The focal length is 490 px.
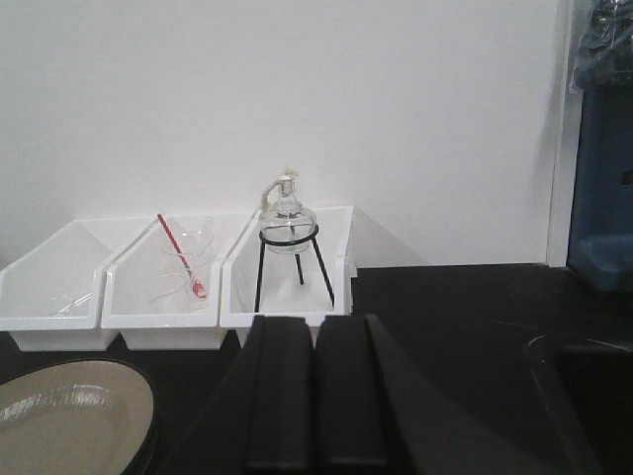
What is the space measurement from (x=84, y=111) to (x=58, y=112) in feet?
0.141

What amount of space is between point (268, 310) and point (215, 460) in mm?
663

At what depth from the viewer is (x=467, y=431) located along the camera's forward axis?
0.072 meters

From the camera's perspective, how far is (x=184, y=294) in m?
0.753

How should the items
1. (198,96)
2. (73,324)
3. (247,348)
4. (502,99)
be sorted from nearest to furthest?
(247,348)
(73,324)
(502,99)
(198,96)

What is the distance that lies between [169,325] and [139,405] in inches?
5.81

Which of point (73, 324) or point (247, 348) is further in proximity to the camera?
point (73, 324)

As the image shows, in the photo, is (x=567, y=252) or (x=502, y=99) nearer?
(x=502, y=99)

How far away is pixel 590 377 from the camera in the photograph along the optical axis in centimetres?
53.7

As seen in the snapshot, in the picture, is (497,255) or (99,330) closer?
(99,330)

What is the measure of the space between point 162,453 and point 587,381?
455mm

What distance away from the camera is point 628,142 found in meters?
0.656

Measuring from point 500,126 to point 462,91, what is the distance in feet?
0.247

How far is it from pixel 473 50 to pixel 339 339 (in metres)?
0.651

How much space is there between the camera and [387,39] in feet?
2.201

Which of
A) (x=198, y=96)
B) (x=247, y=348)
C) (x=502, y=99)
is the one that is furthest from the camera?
(x=198, y=96)

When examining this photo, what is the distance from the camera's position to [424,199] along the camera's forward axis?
0.754m

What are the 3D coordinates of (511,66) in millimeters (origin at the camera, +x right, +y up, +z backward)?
(265, 211, -667)

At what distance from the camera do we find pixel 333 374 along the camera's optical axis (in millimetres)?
92

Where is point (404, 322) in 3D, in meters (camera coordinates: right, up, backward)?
(0.120, -0.135, -0.665)

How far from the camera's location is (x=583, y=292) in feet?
2.232

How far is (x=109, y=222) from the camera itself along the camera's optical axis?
0.833 meters

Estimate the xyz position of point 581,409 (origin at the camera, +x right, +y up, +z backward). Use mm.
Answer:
(269, -189, -500)
